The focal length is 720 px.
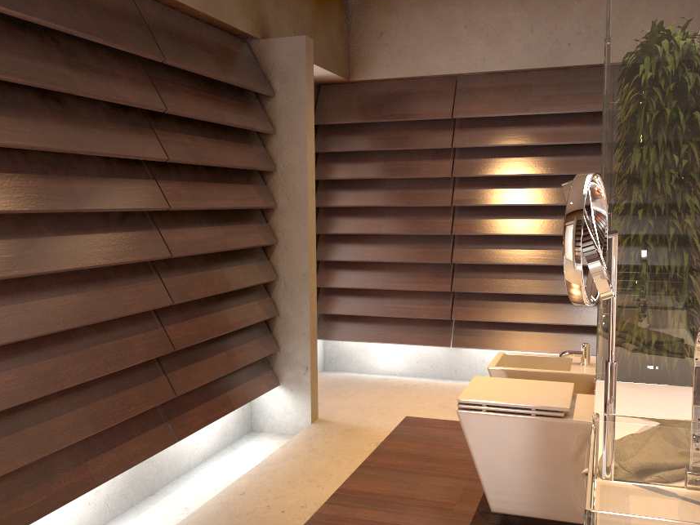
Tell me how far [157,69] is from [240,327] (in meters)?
1.21

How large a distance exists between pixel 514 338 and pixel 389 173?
138 cm

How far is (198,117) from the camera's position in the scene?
10.0 ft

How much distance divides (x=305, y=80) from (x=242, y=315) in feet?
4.02

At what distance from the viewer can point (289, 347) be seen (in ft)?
12.5

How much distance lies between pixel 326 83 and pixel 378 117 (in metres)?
0.51

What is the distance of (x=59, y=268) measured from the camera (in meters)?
2.28

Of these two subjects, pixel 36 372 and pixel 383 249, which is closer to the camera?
pixel 36 372

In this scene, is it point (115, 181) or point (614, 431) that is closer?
point (614, 431)

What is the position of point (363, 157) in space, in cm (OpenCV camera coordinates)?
(9, -72, 502)

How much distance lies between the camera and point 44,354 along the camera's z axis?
90.9 inches

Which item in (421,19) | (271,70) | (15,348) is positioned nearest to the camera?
(15,348)

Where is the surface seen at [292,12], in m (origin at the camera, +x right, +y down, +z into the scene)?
(-0.32, -1.41, 4.11)

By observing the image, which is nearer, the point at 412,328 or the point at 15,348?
the point at 15,348

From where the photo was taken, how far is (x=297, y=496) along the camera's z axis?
287 centimetres

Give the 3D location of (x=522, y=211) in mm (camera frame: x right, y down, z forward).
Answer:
(1115, -327, 4694)

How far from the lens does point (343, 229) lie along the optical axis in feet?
16.5

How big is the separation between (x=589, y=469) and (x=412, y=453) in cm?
249

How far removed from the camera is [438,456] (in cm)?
330

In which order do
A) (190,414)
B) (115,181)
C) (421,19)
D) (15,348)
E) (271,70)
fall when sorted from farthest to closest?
(421,19) → (271,70) → (190,414) → (115,181) → (15,348)

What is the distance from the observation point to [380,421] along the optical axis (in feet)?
12.6

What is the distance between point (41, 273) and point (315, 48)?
8.81 feet

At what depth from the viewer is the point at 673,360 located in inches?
84.5
